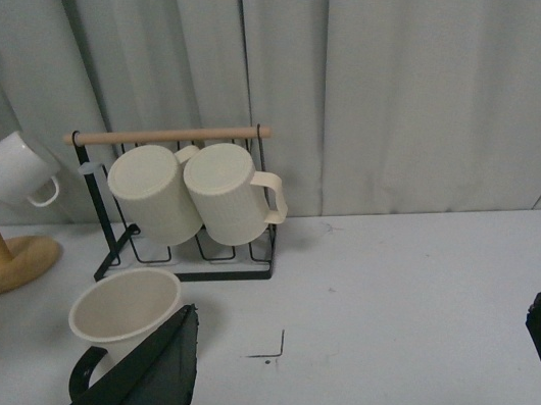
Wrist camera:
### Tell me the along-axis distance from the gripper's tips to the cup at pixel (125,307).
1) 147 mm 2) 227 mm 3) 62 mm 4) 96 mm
2)

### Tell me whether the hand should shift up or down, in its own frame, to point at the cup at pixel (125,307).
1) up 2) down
2)

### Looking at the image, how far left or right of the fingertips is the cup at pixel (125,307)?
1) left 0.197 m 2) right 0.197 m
1)

